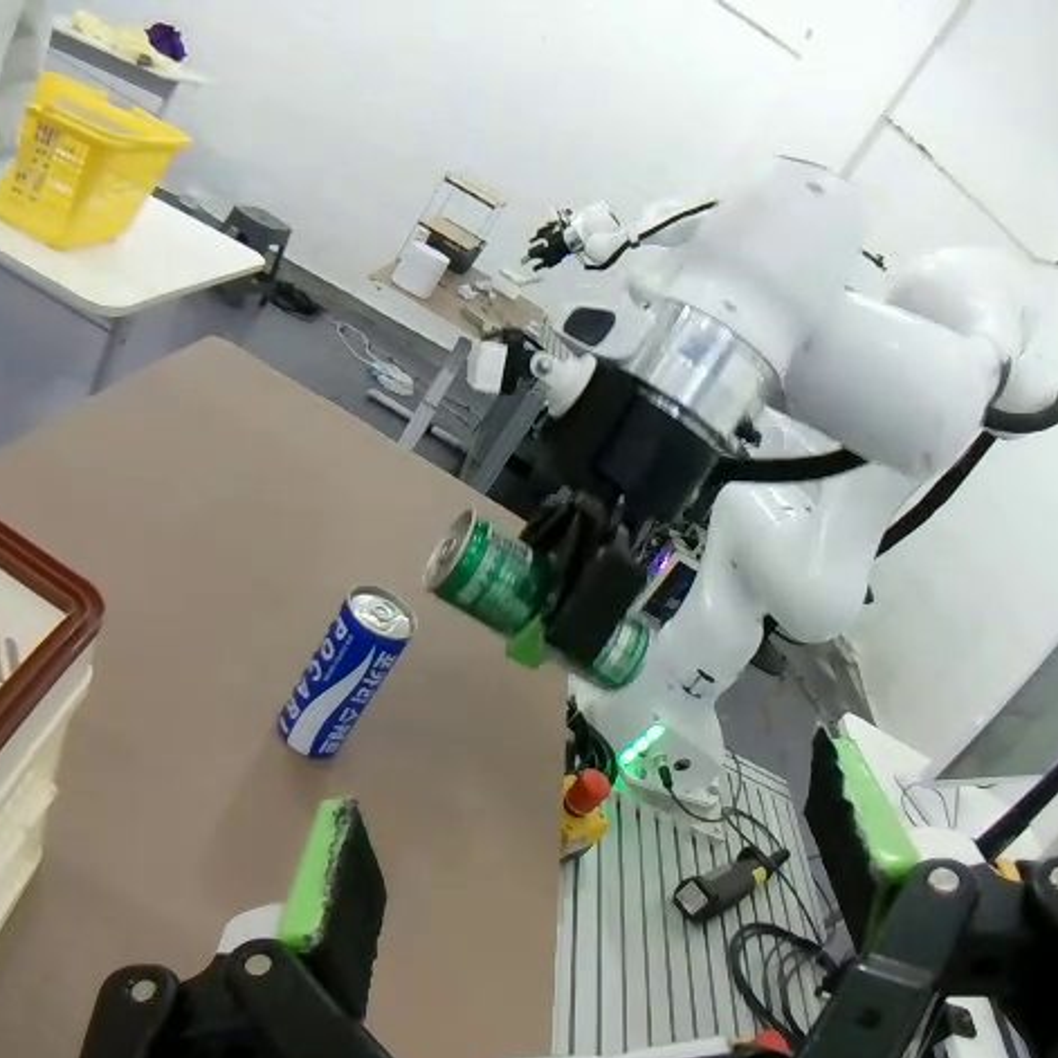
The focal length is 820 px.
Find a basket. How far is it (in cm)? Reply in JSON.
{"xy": [93, 158], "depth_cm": 88.1}
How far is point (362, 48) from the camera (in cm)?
309.6
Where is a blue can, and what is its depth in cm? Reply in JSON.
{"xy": [371, 630], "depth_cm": 51.5}
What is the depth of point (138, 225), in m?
1.186
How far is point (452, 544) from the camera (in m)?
0.448
